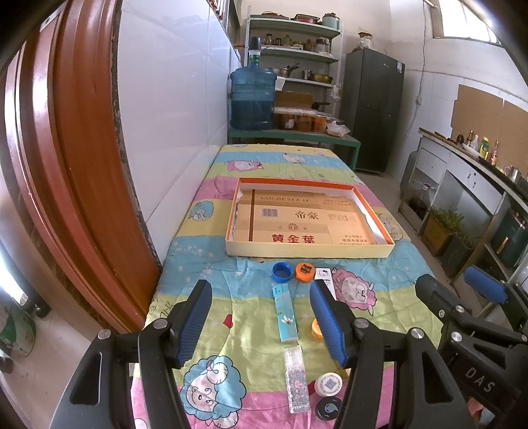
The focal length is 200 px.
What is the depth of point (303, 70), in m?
1.779
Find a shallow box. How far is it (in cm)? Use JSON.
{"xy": [277, 218], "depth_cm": 39.7}
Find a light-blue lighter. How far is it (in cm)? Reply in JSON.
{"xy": [286, 322], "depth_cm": 22.9}
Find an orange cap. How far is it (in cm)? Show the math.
Location: (305, 271)
Edges: (295, 270), (315, 273)
Span in pixels = √((315 − 295)² + (273 − 270)²) = 20 px
Physical span ≈ 3.0 cm
Distance from the camera = focal length × physical span / span in pixels = 200 × 3.0 / 20 = 30.0 cm
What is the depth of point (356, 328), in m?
0.071
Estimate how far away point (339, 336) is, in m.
0.069
